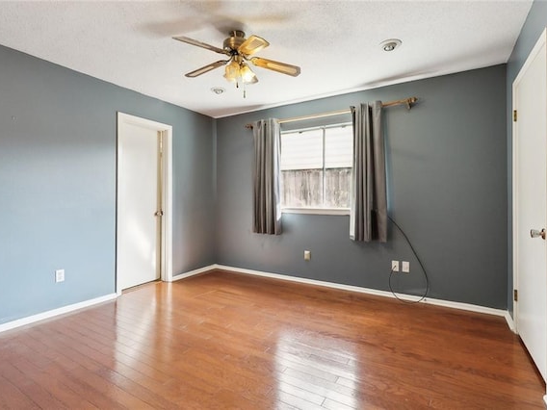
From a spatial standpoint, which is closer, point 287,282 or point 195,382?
point 195,382

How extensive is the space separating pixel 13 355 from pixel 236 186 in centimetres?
311

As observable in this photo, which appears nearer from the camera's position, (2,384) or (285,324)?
(2,384)

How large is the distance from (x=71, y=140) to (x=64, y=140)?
71 millimetres

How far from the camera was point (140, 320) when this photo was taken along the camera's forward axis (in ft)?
9.12

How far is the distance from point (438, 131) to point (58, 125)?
391 centimetres

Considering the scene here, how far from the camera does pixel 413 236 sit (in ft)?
10.6

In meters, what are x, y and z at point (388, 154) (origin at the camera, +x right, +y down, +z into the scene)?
(1.34, -0.59, 3.38)

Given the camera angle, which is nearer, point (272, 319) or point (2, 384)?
point (2, 384)

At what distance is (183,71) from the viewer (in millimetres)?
3094

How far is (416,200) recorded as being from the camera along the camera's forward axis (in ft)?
10.6

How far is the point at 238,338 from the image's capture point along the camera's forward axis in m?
2.42

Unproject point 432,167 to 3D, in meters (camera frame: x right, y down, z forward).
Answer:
(1.73, -0.40, 3.13)

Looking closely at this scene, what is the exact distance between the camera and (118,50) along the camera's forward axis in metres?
2.65

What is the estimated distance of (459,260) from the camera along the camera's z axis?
2.99 m

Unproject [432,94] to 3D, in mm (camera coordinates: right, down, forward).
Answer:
(1729, -1194, 3131)

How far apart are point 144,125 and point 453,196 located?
3778mm

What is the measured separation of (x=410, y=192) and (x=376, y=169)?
0.46 meters

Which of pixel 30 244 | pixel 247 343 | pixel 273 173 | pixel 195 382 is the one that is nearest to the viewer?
pixel 195 382

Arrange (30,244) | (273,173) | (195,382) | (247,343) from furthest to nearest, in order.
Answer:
(273,173) → (30,244) → (247,343) → (195,382)

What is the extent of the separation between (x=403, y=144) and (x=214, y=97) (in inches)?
96.4

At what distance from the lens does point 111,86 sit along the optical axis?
134 inches

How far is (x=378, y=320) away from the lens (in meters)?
2.74
